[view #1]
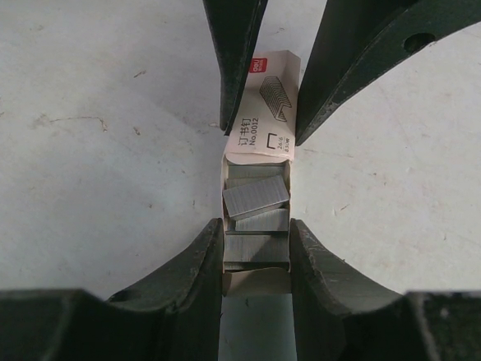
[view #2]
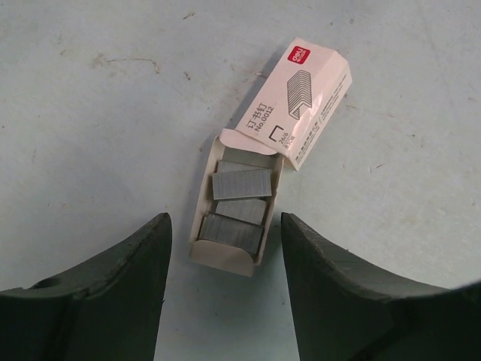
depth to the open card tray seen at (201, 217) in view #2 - 0.147 m
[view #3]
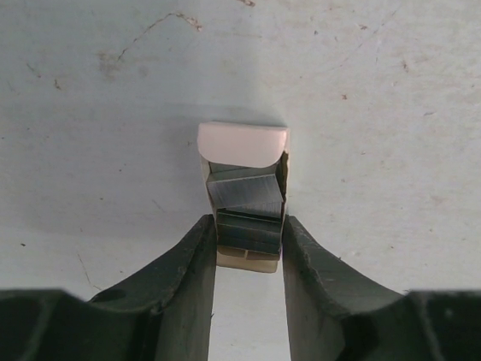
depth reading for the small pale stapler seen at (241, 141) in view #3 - 0.115 m
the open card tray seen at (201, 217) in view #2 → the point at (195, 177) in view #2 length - 0.024 m
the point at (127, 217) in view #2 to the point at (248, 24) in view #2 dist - 0.122 m
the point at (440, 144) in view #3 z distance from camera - 0.121 m
